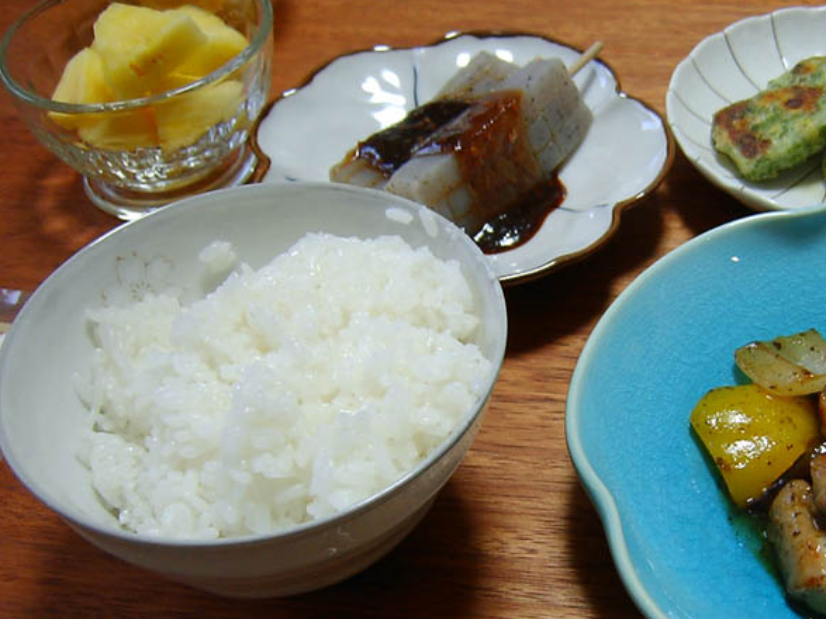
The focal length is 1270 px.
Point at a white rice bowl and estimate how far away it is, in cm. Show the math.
Position in the image: (255, 381)
Opposite edges: (2, 449), (504, 318)
Apparent size = √((504 − 2)² + (449 − 318)²) = 519 px
True size ≈ 12.7 cm
Depth = focal length × true size / apparent size = 1270 × 12.7 / 519 = 31.1 cm
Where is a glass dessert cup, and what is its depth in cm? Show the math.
Position in the image: (155, 123)
Opposite edges: (3, 83), (268, 92)
Apparent size = √((268 − 3)² + (92 − 83)²) = 265 px
True size ≈ 8.7 cm
Depth = focal length × true size / apparent size = 1270 × 8.7 / 265 = 41.7 cm
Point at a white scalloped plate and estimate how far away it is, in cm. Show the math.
Position in the image: (417, 79)
Opposite edges: (270, 104), (664, 172)
Apparent size = √((664 − 270)² + (172 − 104)²) = 400 px
True size ≈ 13.4 cm
Depth = focal length × true size / apparent size = 1270 × 13.4 / 400 = 42.5 cm
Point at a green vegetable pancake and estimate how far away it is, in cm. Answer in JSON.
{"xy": [791, 118], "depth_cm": 41.1}
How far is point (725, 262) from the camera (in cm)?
37.0
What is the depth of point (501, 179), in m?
0.40
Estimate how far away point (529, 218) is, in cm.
40.4
